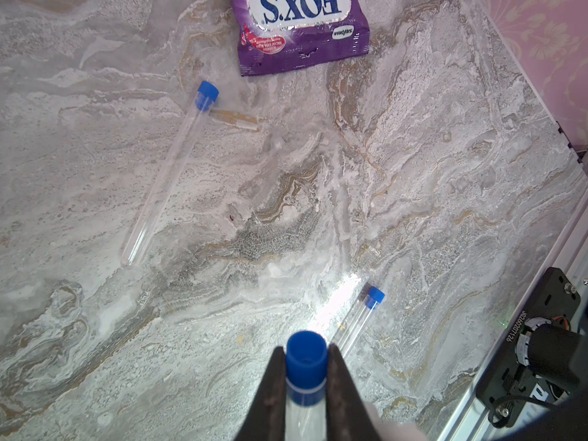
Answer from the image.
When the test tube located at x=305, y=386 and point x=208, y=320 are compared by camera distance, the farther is point x=208, y=320.
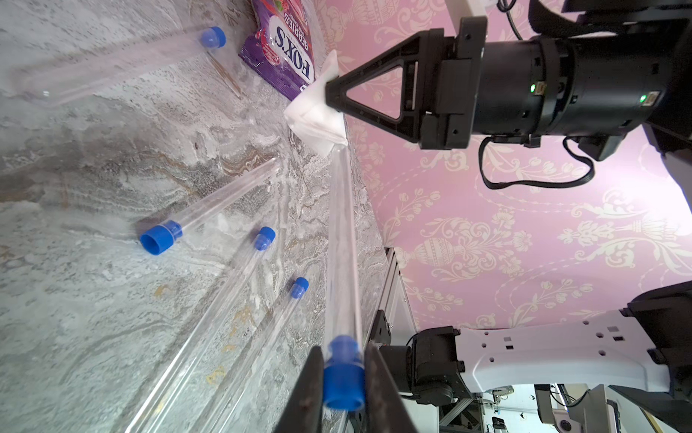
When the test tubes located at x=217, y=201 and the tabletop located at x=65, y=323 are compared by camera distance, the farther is the test tubes.
